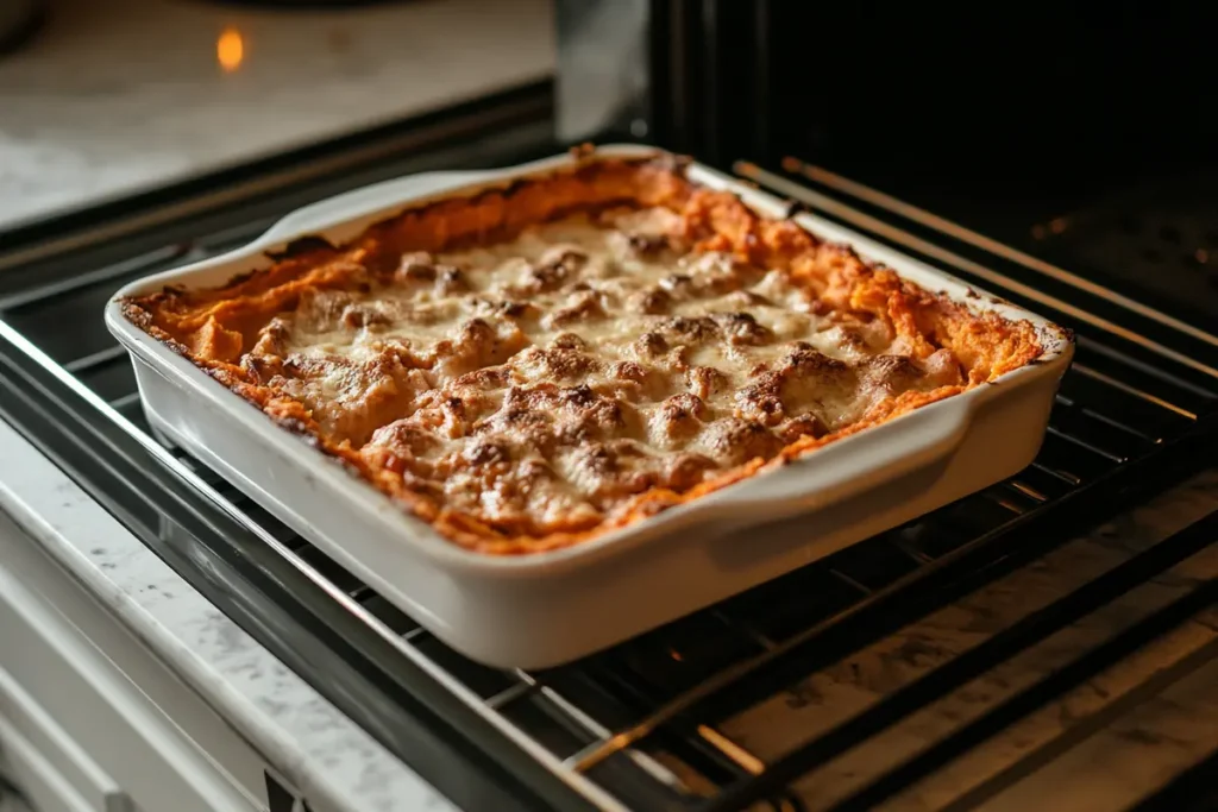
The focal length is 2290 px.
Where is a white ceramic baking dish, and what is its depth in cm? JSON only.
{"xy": [610, 562], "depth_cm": 77.5}
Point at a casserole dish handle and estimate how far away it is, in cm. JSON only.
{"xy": [855, 461], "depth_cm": 82.0}
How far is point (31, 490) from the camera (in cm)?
93.0
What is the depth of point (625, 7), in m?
1.203
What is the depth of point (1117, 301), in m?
1.039
